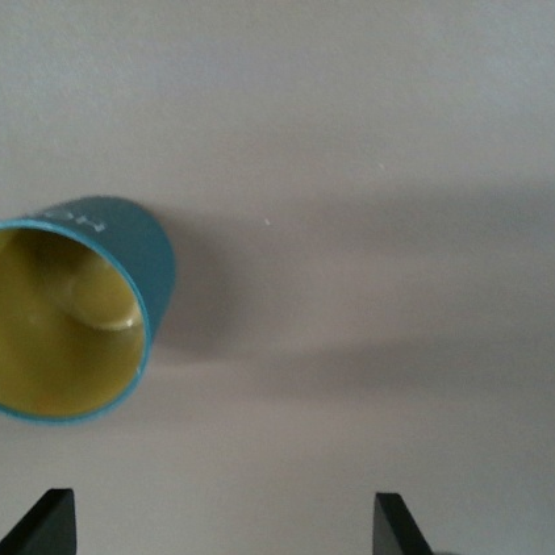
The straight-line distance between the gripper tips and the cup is 15.9 centimetres.
